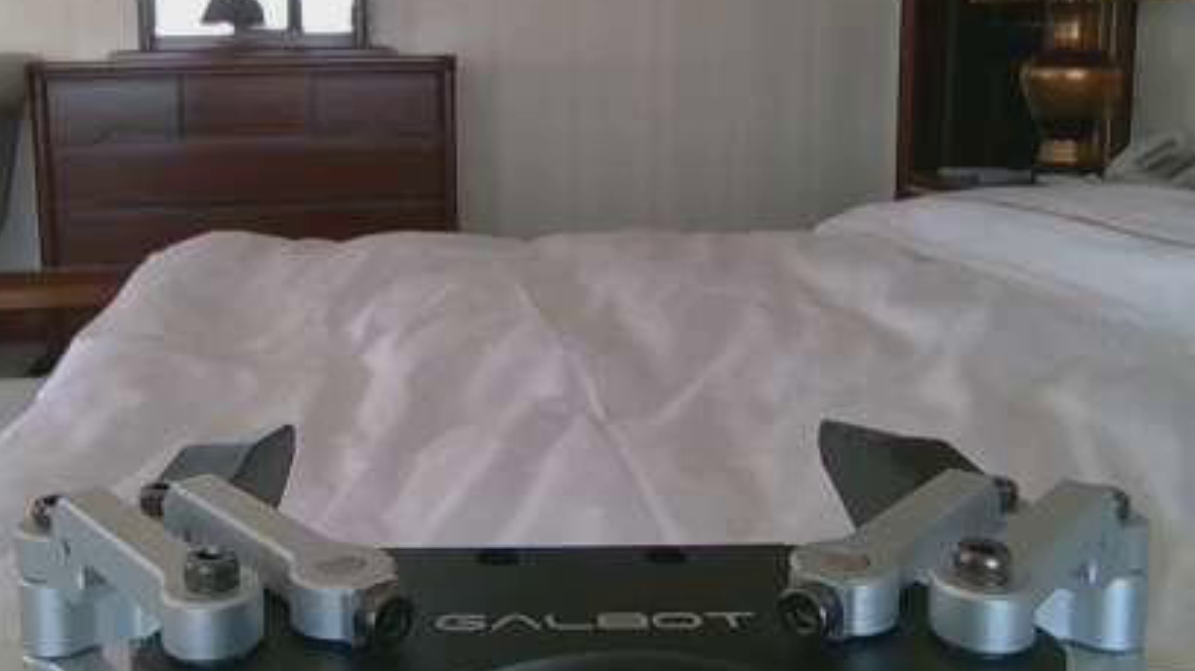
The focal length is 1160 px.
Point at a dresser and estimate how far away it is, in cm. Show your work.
Location: (162, 150)
Edge pixels: (35, 165), (453, 140)
Size in the image = √((453 − 35)² + (165 − 140)²) = 419 px
Physical size ≈ 114.6 cm
Distance = focal length × physical size / size in the image = 1160 × 114.6 / 419 = 317.3 cm
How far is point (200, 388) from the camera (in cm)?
98.7
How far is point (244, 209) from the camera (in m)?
3.22
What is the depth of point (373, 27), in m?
3.70
